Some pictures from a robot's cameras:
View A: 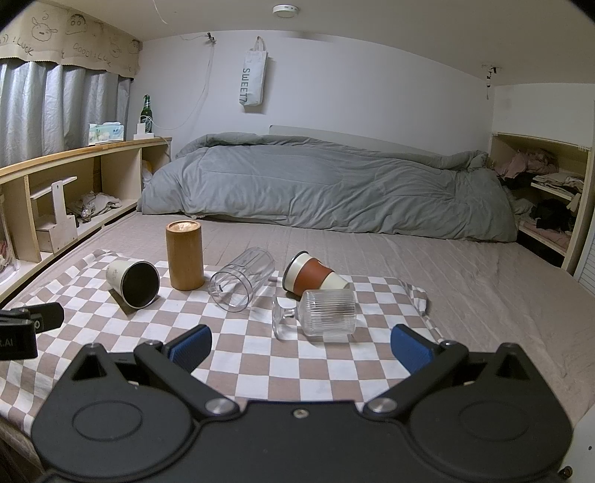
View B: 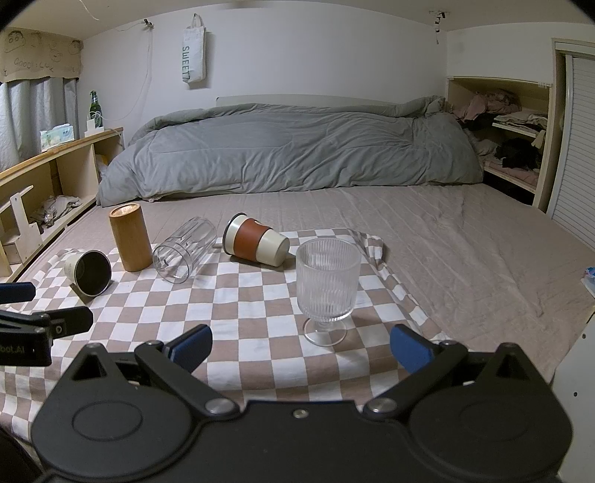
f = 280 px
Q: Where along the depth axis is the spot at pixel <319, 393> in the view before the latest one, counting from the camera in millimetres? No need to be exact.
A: 314 millimetres
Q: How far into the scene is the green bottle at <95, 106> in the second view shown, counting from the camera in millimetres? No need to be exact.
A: 994 millimetres
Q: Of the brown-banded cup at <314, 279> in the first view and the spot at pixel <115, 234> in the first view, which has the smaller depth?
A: The brown-banded cup at <314, 279> in the first view
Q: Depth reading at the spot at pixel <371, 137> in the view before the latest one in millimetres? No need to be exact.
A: 1370 millimetres
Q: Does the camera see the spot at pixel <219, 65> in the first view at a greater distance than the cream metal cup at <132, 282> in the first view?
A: Yes
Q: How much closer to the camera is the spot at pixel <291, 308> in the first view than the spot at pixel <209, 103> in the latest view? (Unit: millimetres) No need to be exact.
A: 734 millimetres
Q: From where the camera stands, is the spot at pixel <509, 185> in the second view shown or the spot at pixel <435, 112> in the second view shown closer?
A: The spot at pixel <509, 185> in the second view shown
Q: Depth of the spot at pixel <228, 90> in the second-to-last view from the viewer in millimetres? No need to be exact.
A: 1224 millimetres
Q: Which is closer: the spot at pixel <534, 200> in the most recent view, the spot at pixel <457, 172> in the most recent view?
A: The spot at pixel <534, 200> in the most recent view
